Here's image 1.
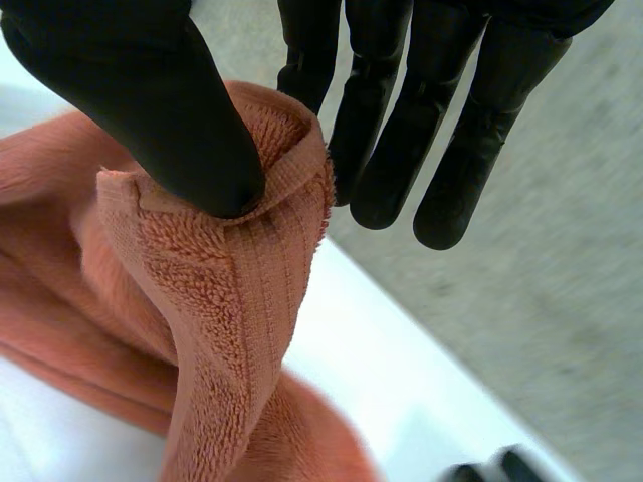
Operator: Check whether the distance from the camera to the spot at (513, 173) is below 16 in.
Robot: no
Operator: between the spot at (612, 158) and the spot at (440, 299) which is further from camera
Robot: Of the spot at (612, 158) and the spot at (440, 299), the more remote from the camera is the spot at (440, 299).
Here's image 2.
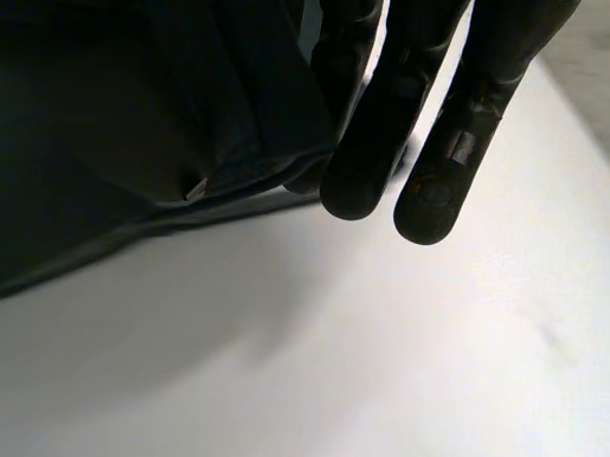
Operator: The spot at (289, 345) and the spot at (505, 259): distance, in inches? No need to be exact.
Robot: The spot at (289, 345) and the spot at (505, 259) sit about 8 in from each other.
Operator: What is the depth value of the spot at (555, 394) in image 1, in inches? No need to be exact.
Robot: The spot at (555, 394) in image 1 is at a depth of 22 in.
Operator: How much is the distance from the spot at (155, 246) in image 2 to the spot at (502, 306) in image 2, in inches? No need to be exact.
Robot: The real-world distance between the spot at (155, 246) in image 2 and the spot at (502, 306) in image 2 is approximately 9 in.
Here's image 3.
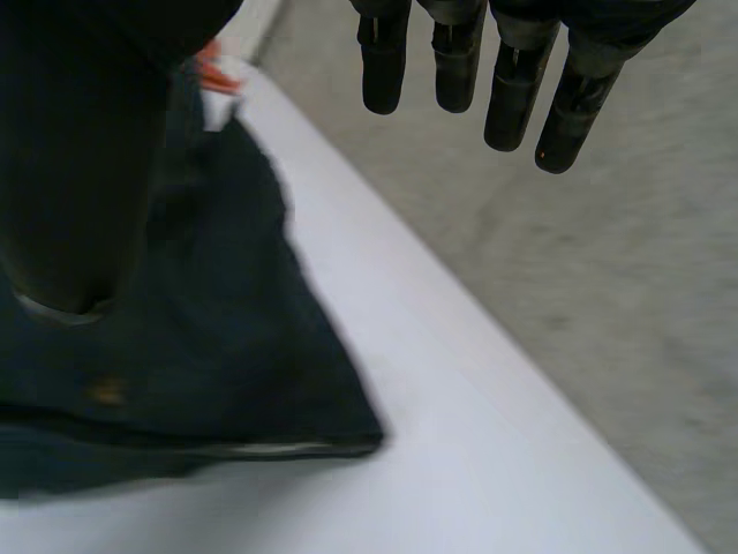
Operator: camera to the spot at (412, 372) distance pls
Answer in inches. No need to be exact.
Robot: Relative to the camera, the spot at (412, 372) sits at a depth of 19 in.
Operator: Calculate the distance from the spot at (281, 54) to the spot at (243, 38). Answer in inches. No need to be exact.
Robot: The segment joining the spot at (281, 54) and the spot at (243, 38) has a length of 3 in.
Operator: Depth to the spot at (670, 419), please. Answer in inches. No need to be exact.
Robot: From the lens, the spot at (670, 419) is about 23 in away.
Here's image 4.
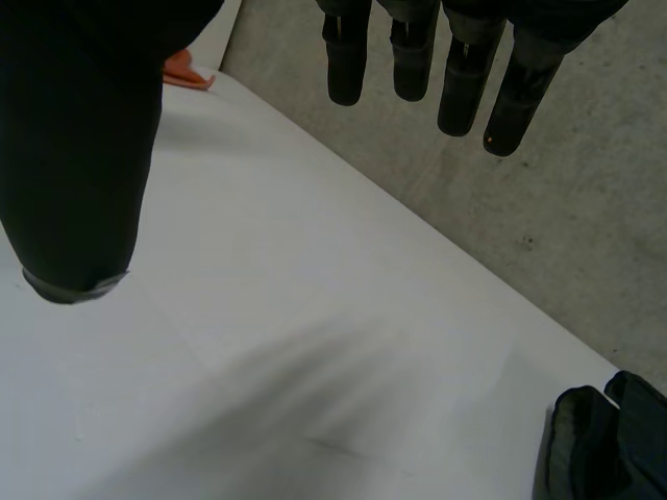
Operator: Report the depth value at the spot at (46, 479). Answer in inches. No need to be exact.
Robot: The distance from the camera to the spot at (46, 479) is 7 in.
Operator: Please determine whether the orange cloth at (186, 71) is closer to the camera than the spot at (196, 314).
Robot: no
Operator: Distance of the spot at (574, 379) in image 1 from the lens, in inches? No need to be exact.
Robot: The photo places the spot at (574, 379) in image 1 at a depth of 22 in.
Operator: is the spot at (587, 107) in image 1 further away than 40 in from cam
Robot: no
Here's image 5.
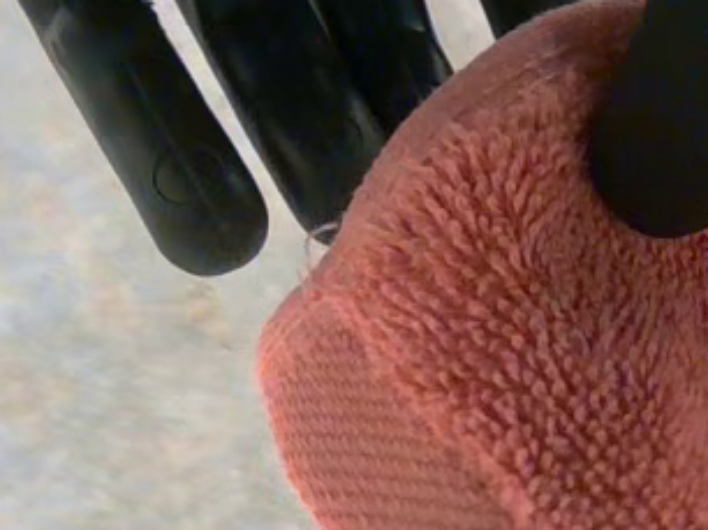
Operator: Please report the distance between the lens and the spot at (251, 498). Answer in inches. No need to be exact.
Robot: From the lens, the spot at (251, 498) is about 26 in away.
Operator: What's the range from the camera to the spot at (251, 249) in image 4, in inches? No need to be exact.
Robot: The spot at (251, 249) in image 4 sits 15 in from the camera.
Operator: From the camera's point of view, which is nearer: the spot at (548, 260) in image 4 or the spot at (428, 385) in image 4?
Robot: Out of the spot at (548, 260) in image 4 and the spot at (428, 385) in image 4, closest to the camera is the spot at (428, 385) in image 4.
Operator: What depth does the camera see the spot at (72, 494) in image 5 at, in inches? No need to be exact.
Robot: Along the camera's viewing axis, the spot at (72, 494) in image 5 is 26 in out.
